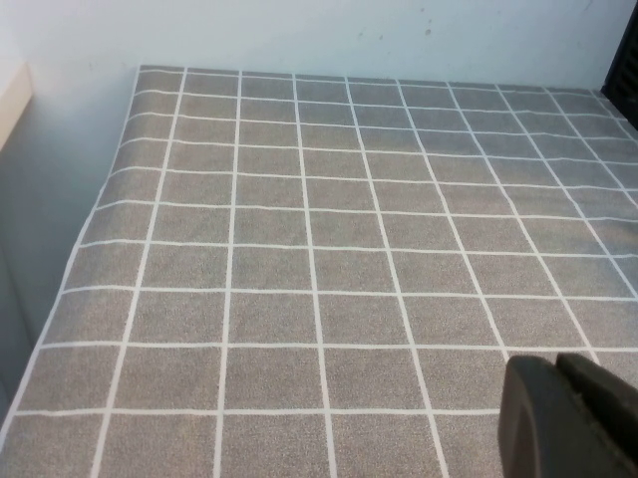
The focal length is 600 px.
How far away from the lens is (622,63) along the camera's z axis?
0.61 m

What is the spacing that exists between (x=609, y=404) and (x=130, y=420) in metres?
0.24

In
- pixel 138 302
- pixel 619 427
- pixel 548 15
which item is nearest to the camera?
pixel 619 427

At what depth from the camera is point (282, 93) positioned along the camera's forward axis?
0.57 m

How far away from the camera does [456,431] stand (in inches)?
11.64

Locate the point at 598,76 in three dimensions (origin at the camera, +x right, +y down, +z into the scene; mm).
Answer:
(298, -180, 639)

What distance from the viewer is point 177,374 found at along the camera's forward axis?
1.006 feet

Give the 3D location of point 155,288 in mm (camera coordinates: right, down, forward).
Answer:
(-94, 24, 353)

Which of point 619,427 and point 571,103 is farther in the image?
point 571,103

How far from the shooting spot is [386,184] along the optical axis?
1.520 feet

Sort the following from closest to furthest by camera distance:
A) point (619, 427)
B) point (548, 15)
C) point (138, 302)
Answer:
point (619, 427), point (138, 302), point (548, 15)

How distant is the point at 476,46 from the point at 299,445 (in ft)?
1.53

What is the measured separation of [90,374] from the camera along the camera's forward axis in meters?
0.30

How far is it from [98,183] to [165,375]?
41.2 cm

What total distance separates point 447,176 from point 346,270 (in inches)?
5.87

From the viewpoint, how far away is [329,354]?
32.6 cm

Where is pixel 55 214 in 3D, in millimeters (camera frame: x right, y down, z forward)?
(-291, -36, 680)

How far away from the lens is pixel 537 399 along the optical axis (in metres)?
0.09

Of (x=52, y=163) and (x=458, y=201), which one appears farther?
(x=52, y=163)

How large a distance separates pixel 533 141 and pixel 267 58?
0.861ft

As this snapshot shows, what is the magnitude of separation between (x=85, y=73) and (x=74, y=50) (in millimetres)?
23

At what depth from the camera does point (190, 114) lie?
523 millimetres

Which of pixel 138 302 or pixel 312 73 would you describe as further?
pixel 312 73
